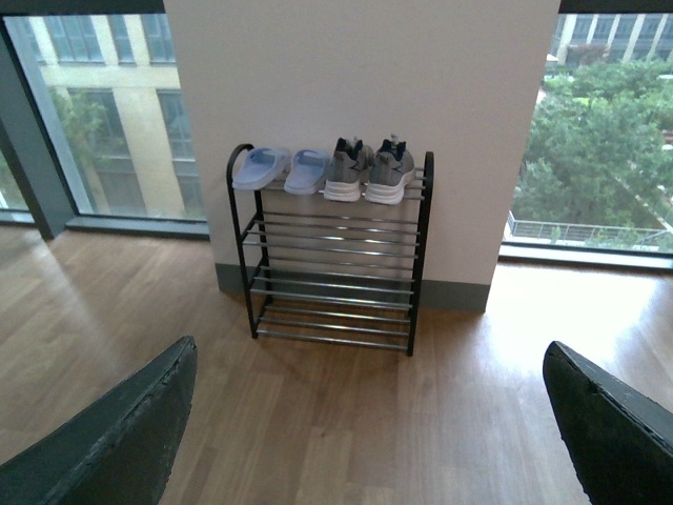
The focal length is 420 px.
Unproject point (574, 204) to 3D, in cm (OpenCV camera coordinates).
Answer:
(89.9, -20.0, 157.1)

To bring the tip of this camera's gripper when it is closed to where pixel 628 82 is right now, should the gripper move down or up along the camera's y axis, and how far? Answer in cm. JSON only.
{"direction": "up", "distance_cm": 59.0}

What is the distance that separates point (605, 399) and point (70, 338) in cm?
160.6

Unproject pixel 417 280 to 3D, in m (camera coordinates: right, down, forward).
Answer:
(0.228, 0.064, 1.177)

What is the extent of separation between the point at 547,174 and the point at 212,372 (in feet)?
4.376

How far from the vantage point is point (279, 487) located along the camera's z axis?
2.983 ft

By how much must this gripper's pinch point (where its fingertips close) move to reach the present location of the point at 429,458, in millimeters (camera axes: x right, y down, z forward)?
(205, 438, 855)

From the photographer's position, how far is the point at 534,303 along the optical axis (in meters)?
1.437

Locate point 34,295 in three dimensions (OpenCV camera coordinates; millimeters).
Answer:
(-1142, 142, 1564)

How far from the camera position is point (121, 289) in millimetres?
1590

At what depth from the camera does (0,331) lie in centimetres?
139.7

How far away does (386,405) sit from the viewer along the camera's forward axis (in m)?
1.075

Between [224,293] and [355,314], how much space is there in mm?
489

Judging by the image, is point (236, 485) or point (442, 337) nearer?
point (236, 485)

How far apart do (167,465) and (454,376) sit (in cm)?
116.9

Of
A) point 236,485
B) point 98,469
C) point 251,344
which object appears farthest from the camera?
point 251,344

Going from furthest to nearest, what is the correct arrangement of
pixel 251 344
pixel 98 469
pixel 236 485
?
1. pixel 251 344
2. pixel 236 485
3. pixel 98 469

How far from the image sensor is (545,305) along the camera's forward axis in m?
1.433

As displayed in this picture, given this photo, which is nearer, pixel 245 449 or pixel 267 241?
pixel 245 449

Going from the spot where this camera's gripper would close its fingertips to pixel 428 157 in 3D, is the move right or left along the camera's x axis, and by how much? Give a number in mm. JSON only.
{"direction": "right", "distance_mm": 225}

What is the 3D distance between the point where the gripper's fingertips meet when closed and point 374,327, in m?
1.243

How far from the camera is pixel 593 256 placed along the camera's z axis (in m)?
1.619

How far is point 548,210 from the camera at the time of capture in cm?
159.9

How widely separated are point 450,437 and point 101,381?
3.250ft

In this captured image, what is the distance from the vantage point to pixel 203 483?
92.4 centimetres

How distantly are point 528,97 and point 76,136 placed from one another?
5.859 ft
